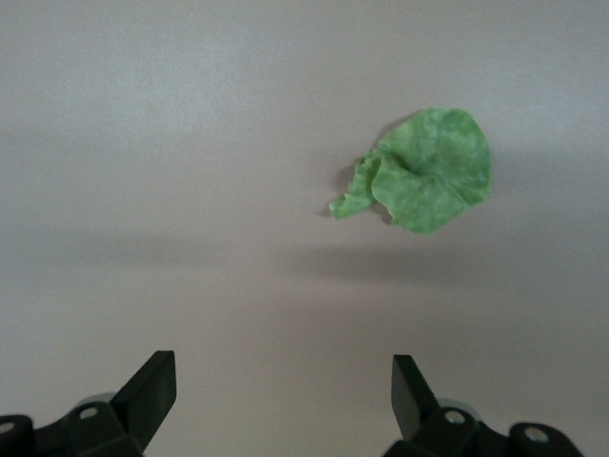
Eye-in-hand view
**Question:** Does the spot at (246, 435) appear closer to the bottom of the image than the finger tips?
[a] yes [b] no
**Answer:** [a] yes

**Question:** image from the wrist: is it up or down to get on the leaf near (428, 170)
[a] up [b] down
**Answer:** [a] up

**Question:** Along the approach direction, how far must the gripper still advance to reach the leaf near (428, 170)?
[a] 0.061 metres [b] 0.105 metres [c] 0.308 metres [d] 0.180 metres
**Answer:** [d] 0.180 metres

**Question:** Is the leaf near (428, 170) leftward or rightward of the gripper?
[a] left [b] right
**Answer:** [b] right

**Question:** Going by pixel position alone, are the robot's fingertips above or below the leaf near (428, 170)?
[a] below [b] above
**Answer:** [a] below

